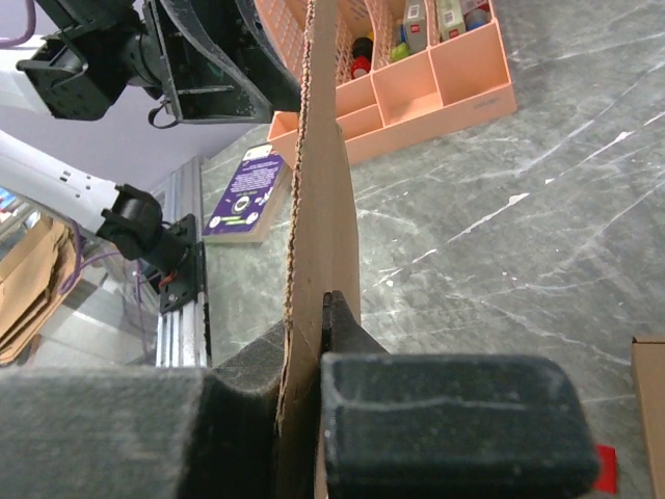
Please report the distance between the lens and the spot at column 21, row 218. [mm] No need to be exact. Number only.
1275

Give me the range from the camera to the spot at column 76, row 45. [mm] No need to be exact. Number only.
333

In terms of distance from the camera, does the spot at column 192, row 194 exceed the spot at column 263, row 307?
yes

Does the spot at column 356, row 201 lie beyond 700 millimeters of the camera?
no

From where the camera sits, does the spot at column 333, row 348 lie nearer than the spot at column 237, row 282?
yes

